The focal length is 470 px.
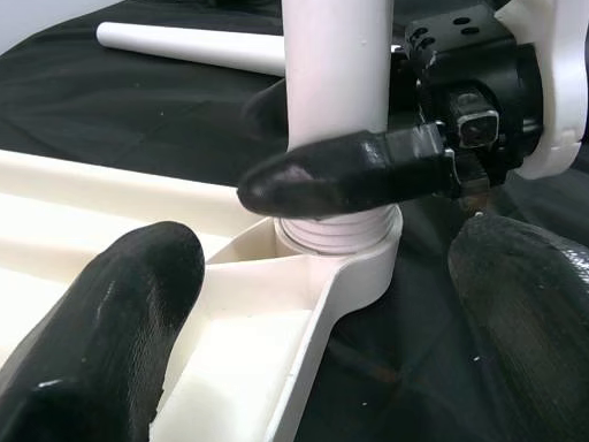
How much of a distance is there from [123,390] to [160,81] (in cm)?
35.7

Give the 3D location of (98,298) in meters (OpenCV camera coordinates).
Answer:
(-0.028, 0.011, 0.066)

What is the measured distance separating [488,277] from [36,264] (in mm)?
188

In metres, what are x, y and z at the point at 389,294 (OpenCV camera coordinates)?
(0.043, 0.033, 0.211)

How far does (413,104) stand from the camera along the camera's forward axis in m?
0.18

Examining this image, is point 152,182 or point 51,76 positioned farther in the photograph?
point 51,76

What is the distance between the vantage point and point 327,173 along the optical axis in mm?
147

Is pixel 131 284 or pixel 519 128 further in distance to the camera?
pixel 519 128

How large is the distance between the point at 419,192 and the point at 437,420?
0.08 meters

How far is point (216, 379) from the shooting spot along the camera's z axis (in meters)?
0.16

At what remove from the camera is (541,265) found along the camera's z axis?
0.07 m

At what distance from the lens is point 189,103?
0.35m

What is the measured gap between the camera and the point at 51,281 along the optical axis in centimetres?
20.0

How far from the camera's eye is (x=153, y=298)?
0.08 meters

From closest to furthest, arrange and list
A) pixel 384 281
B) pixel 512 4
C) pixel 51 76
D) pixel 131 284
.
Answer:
pixel 131 284 → pixel 512 4 → pixel 384 281 → pixel 51 76

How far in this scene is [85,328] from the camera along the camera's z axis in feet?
0.20

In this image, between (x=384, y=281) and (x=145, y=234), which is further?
(x=384, y=281)

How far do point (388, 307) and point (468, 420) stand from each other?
0.06 metres

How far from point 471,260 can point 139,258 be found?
0.06 m

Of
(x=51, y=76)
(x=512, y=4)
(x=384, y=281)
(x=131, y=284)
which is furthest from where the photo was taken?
(x=51, y=76)

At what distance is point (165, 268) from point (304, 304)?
10.6 cm

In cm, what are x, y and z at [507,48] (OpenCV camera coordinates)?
(6.6, -5.3, 14.5)

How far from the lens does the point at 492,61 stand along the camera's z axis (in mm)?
146
